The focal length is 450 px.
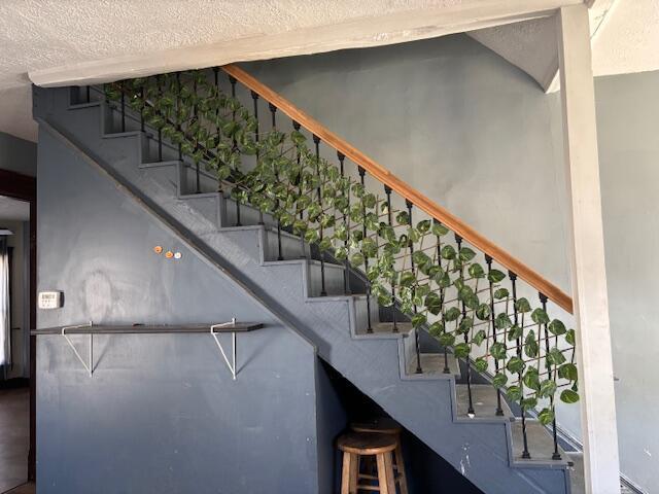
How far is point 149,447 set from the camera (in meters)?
2.57

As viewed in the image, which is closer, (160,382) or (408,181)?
(160,382)

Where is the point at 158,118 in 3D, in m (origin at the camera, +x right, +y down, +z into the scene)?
(-1.09, -0.82, 2.84)

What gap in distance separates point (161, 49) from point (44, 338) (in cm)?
191

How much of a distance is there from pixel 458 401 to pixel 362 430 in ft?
2.15

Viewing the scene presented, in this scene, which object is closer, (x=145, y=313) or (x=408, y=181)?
(x=145, y=313)

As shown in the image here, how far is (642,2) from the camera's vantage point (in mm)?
2221

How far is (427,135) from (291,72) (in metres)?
1.28

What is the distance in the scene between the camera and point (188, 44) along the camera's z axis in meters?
2.45

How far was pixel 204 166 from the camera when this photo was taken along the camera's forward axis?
3.07 metres

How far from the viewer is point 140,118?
2.98 m

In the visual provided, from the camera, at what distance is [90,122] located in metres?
2.90

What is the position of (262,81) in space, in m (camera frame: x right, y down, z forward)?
(-0.58, -1.41, 3.81)

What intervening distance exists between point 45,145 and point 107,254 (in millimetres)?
861

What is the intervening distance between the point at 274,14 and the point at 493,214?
2.08 m

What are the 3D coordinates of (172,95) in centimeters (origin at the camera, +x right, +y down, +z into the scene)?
(-103, -99, 291)

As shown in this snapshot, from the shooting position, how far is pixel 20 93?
3033 mm

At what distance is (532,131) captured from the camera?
329 centimetres

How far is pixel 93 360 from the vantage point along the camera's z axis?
2707 mm

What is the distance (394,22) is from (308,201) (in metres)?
1.04

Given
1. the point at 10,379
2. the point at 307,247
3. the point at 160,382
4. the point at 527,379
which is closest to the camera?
the point at 527,379

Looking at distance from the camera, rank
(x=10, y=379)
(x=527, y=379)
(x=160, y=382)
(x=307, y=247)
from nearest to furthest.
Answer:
(x=527, y=379) < (x=160, y=382) < (x=307, y=247) < (x=10, y=379)

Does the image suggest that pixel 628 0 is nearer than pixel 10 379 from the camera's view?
Yes
